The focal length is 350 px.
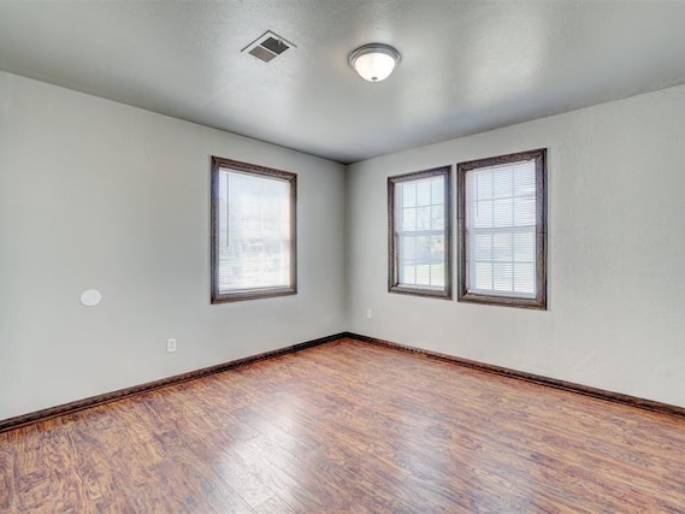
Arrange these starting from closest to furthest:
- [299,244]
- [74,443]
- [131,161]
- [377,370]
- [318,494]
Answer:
[318,494]
[74,443]
[131,161]
[377,370]
[299,244]

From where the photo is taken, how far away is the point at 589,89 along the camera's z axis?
270 centimetres

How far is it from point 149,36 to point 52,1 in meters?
0.44

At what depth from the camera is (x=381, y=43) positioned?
2.15m

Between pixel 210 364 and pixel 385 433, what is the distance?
209 cm

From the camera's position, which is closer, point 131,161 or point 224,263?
point 131,161

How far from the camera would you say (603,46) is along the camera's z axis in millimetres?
2133

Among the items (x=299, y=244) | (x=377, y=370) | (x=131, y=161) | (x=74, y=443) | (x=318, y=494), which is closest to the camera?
(x=318, y=494)

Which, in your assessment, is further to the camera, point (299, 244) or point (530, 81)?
point (299, 244)

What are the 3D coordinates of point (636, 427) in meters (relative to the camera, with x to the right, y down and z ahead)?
(2.09, 1.22, 2.43)

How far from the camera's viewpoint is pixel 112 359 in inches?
119

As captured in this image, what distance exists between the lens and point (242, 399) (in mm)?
3015

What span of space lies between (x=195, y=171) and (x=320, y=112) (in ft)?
4.55

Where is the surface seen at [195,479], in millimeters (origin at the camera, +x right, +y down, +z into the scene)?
(-805, 1226, 1963)

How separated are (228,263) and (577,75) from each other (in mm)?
3520

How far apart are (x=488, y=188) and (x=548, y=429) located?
236 centimetres

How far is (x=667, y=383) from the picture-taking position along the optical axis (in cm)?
267

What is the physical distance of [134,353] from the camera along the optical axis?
315 centimetres

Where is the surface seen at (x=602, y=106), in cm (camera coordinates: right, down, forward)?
(225, -130, 296)

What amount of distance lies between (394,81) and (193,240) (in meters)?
2.37

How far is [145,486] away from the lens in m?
1.92

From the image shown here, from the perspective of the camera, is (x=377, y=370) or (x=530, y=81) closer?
(x=530, y=81)

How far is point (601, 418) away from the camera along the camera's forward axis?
2582 millimetres
